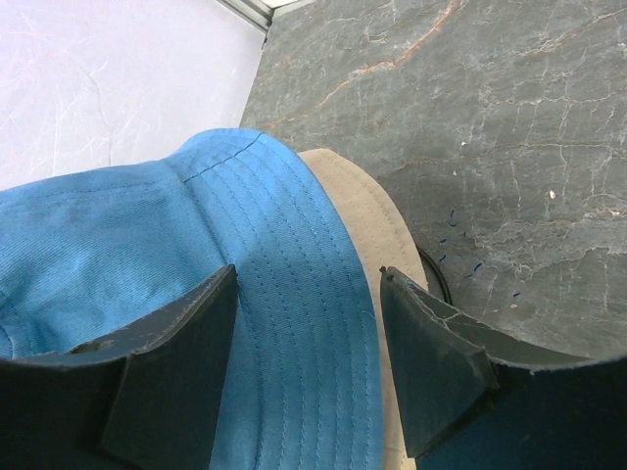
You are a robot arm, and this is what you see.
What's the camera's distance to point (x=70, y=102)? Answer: about 0.525 m
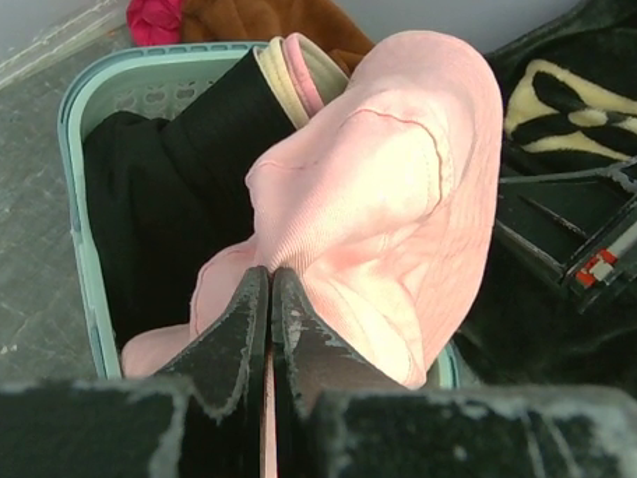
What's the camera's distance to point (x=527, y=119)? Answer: about 0.447 m
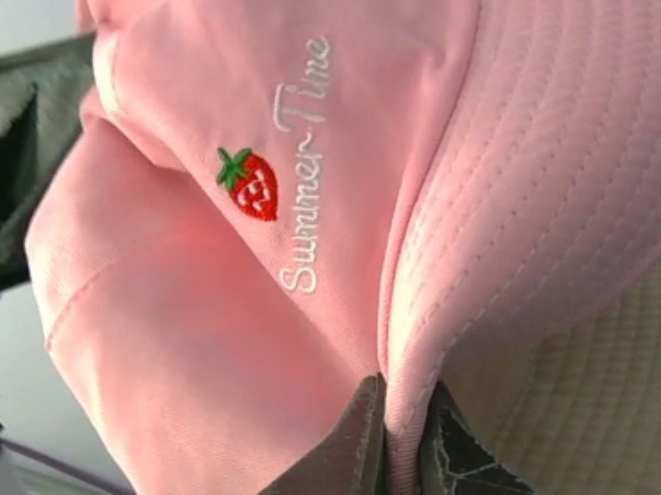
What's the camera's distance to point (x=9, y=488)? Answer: about 0.383 m
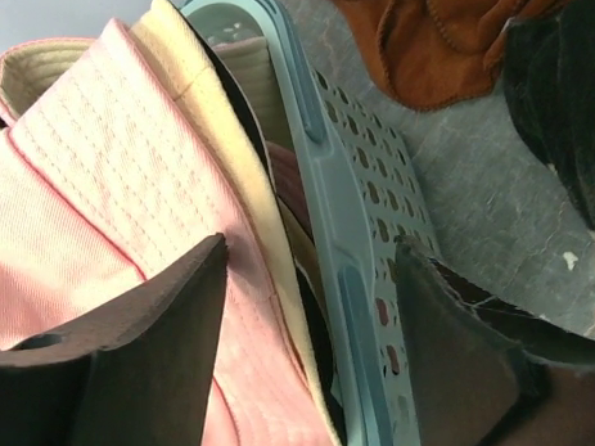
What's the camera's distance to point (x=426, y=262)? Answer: about 0.119 m
